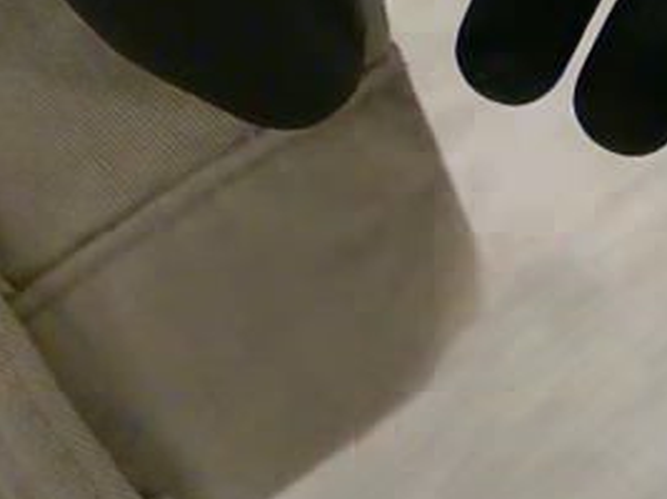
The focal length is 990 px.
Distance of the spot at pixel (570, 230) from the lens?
Its depth is about 56.0 cm.
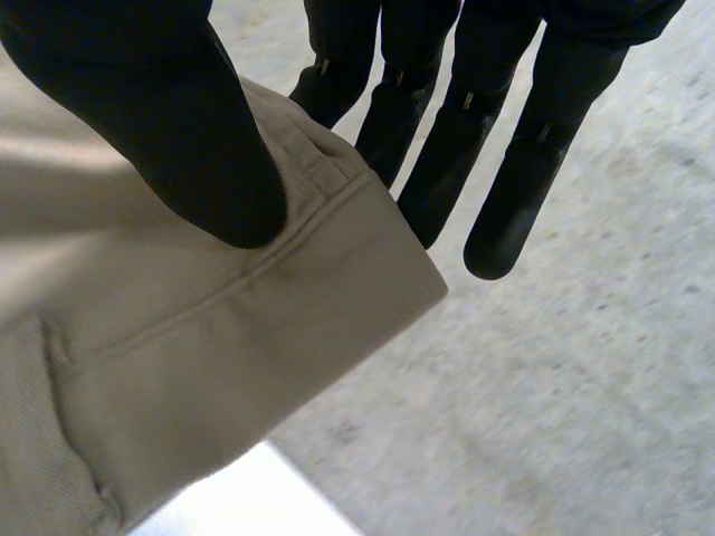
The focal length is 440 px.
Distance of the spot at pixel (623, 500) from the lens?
Its depth is about 45.7 cm.
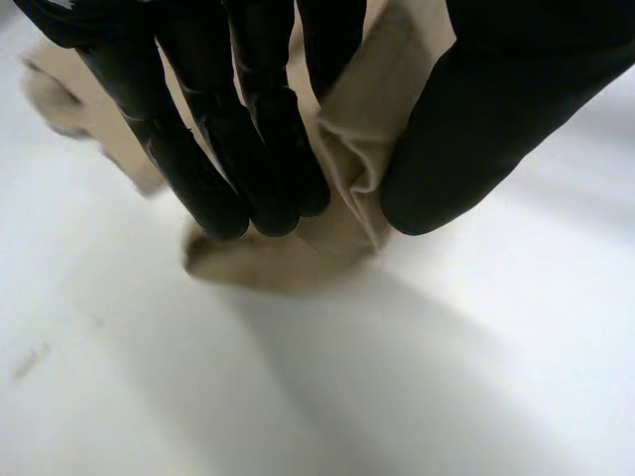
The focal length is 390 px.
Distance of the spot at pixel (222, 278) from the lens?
Its depth is about 24.7 cm.
